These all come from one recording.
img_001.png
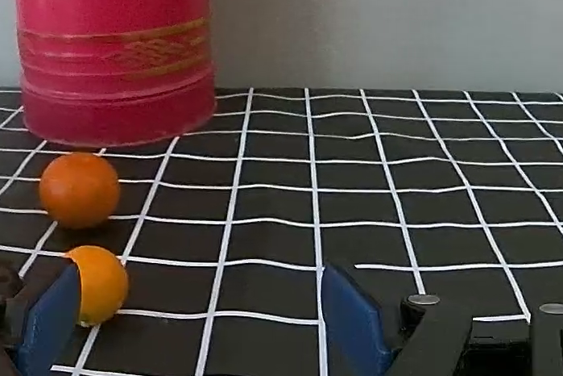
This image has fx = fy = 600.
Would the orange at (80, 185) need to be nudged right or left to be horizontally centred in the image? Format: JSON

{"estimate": "right"}

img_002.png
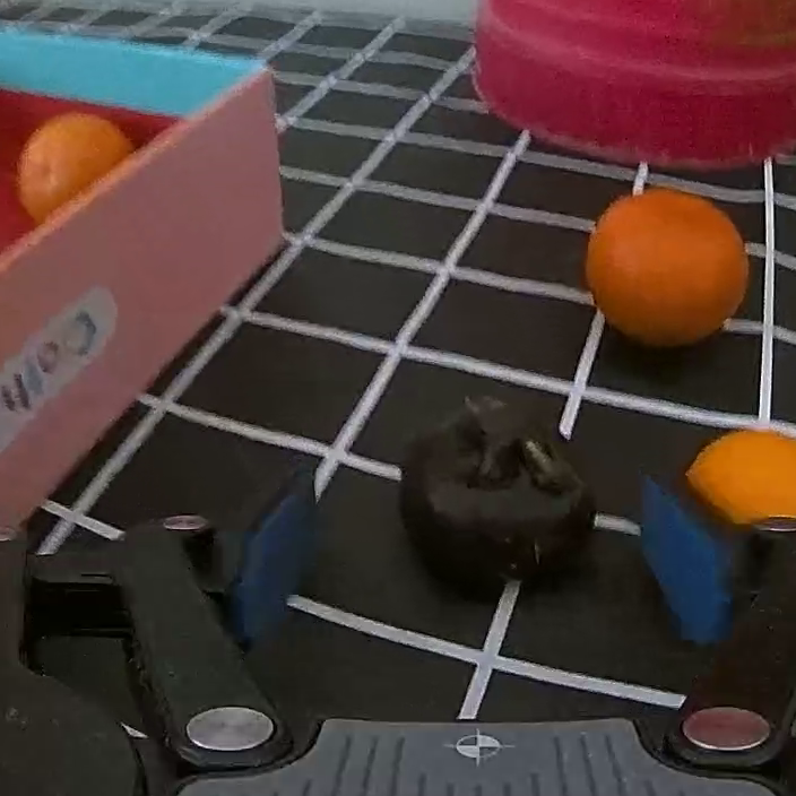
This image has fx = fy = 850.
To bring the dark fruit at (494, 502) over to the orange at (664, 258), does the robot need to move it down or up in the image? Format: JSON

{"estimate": "up"}

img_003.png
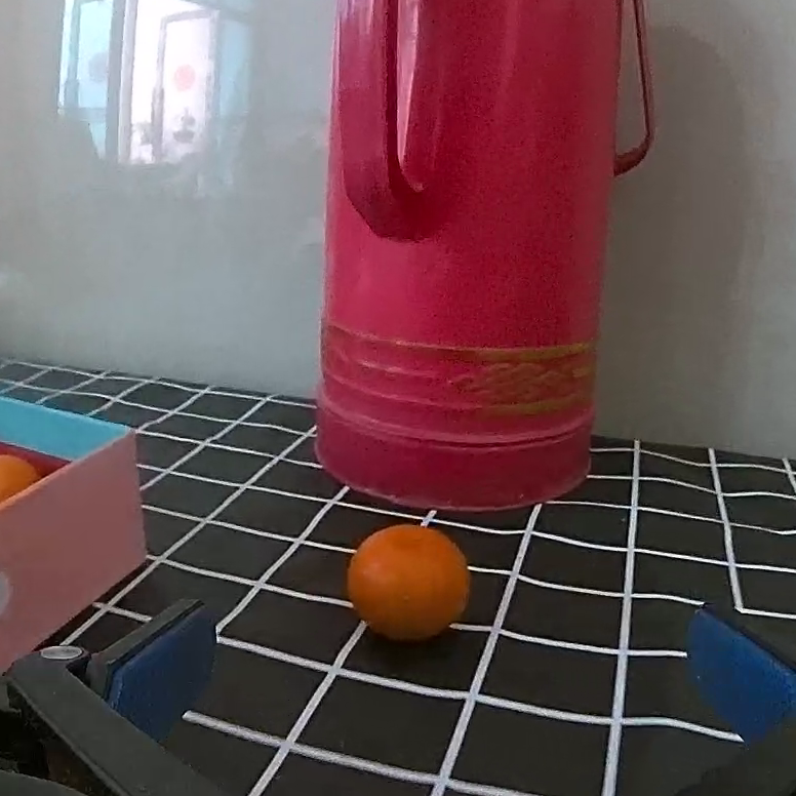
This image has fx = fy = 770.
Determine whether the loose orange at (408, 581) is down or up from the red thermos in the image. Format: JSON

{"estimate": "down"}

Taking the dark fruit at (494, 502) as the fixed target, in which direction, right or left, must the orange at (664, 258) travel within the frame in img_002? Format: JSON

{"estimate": "left"}

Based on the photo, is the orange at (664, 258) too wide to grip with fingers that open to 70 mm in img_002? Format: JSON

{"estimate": false}

